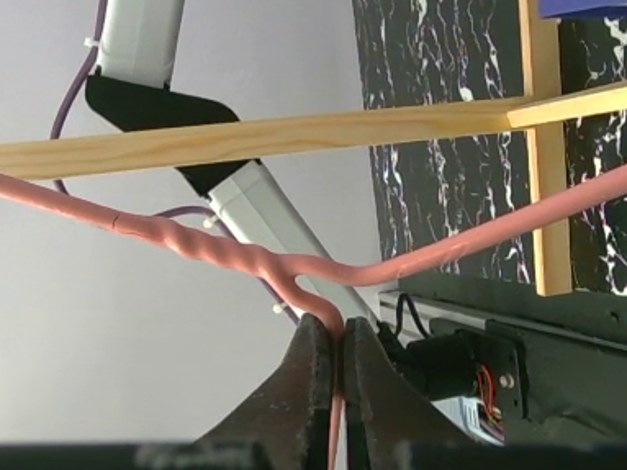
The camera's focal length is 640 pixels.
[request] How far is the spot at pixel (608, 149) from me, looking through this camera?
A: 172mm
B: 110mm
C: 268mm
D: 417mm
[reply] D
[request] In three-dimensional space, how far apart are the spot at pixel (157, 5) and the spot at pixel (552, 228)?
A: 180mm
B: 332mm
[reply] B
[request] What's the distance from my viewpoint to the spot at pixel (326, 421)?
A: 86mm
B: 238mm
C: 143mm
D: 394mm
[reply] A
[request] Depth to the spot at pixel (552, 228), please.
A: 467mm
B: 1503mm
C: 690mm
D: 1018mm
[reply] A
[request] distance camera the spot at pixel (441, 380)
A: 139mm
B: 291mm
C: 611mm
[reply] C
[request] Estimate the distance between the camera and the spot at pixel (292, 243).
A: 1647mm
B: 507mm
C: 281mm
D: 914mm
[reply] B
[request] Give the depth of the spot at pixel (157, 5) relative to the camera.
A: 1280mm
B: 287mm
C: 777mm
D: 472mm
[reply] D
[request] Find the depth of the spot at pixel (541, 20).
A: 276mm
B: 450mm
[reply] B
